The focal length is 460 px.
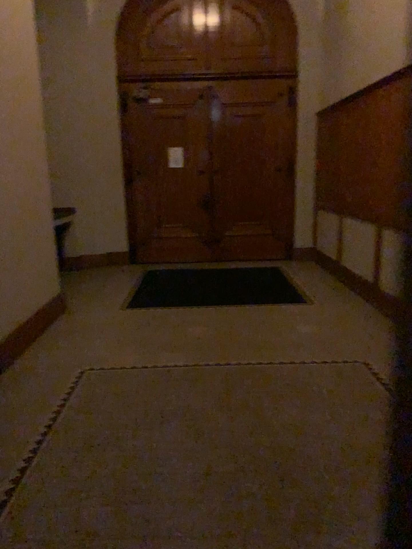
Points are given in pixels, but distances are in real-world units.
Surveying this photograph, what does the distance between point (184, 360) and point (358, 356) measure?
1.34 metres

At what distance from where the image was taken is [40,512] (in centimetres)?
196

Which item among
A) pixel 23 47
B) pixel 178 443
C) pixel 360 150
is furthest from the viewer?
pixel 360 150

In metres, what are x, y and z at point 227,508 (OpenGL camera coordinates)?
(0.10, -1.03, -1.96)

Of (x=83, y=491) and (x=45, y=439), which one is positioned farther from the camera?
(x=45, y=439)

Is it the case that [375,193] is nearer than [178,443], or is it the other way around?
[178,443]

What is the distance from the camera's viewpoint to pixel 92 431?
101 inches

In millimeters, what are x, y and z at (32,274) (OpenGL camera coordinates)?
(-1646, -58, -4340)

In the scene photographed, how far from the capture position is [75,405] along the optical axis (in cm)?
286

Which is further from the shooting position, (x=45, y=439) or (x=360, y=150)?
(x=360, y=150)

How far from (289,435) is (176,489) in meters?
0.72

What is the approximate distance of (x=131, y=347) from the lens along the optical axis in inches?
150

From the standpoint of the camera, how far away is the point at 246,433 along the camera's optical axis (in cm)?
252

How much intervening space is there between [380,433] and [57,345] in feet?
8.61

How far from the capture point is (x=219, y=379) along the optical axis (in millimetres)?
3172

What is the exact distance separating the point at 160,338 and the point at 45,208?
6.61 feet

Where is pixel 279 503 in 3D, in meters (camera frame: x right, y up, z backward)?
(0.32, -1.02, -1.98)

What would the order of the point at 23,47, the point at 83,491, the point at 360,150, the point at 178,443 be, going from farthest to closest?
the point at 360,150, the point at 23,47, the point at 178,443, the point at 83,491

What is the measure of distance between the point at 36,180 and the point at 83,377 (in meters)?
2.28

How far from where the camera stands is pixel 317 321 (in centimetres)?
431

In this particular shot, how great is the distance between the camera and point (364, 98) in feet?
15.0

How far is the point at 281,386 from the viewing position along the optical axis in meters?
3.05

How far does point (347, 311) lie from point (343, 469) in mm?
2612
